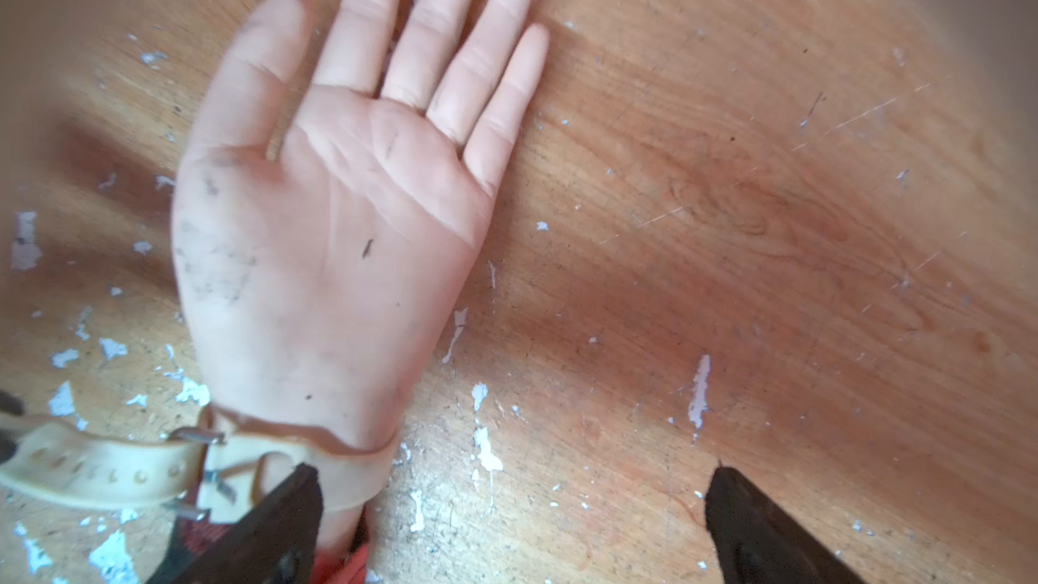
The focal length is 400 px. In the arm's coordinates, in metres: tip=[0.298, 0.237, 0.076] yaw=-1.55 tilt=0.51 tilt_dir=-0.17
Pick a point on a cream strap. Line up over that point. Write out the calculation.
Cream strap: at (74, 468)
Where the gripper would land: (502, 406)
Error right in the picture ≈ -0.099 m
Error up in the picture ≈ 0.007 m (measured parallel to the ground, though from here the point appears below the landing spot)
Picture right, in the arm's axes = (cos(yaw), sin(yaw)) = (cos(-1.55), sin(-1.55)) = (0.021, -1.000)
Picture up, in the arm's axes = (-sin(yaw), cos(yaw)) = (1.000, 0.021)
Move = error right × picture right + error up × picture up = -0.099 × (0.021, -1.000) + 0.007 × (1.000, 0.021) = (0.005, 0.099) m
New position = tip + move = (0.298, 0.237) + (0.005, 0.099) = (0.303, 0.336) m
Distance to move = √(0.005² + 0.099²) = 0.099 m
Already lined up (within 0.02 m)? 0.099 ≥ 0.02, so no
